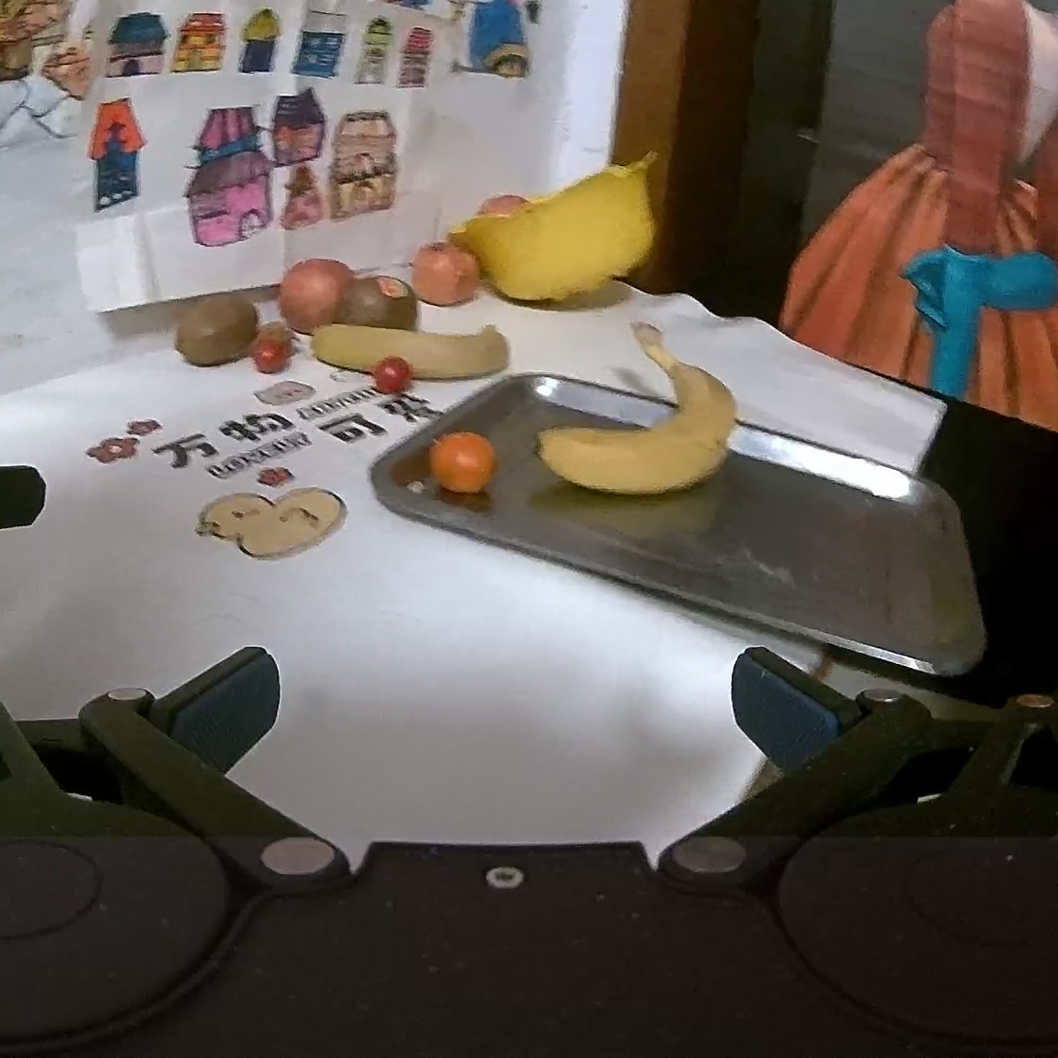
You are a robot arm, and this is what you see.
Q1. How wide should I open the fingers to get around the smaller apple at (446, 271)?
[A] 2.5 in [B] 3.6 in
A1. A

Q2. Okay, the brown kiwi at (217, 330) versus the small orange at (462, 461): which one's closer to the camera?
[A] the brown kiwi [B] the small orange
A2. B

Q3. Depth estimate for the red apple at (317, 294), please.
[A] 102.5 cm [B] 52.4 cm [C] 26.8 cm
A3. B

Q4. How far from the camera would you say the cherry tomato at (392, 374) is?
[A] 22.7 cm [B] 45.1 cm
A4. B

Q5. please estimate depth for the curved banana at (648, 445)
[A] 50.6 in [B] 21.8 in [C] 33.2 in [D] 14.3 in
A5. D

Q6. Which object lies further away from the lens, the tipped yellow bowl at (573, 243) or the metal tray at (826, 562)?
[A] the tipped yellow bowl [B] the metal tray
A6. A

